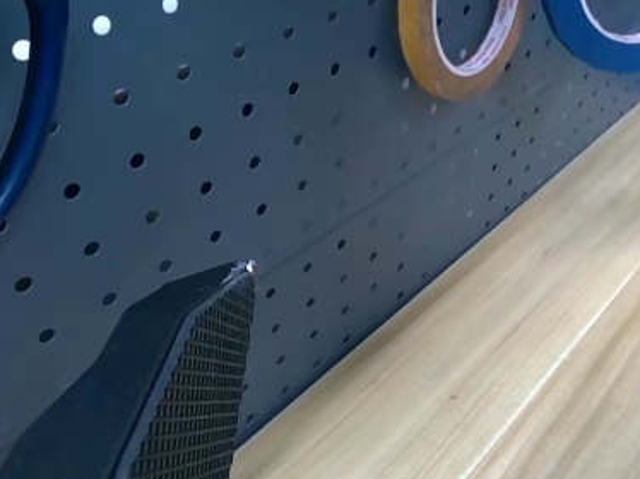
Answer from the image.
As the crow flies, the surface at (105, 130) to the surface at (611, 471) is 0.280 m.
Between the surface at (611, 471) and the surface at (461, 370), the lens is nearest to the surface at (611, 471).
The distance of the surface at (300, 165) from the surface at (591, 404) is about 0.207 m.
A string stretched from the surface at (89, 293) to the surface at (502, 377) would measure 0.229 m.
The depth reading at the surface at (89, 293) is 0.241 m.
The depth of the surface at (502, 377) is 0.371 m.
